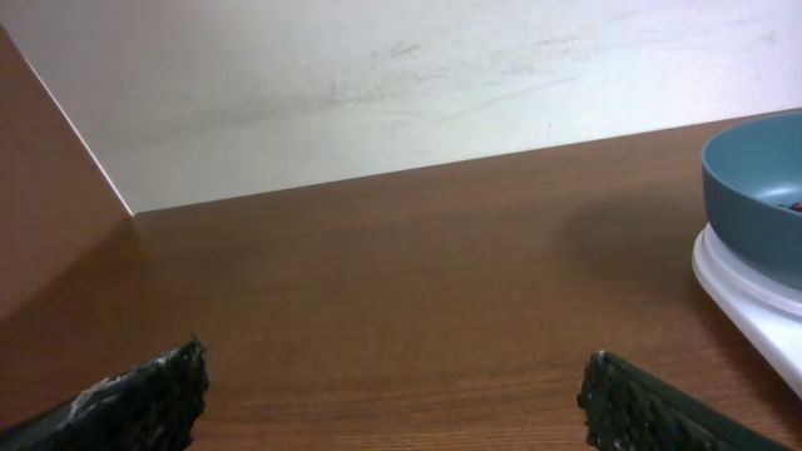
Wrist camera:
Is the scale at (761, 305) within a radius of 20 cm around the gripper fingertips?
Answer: No
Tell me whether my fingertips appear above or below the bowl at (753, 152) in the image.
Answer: Below
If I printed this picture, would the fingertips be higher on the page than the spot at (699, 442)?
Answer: Yes
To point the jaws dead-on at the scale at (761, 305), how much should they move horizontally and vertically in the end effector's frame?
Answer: Right 23.3 cm / down 8.8 cm
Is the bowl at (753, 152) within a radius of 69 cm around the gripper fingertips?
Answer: Yes
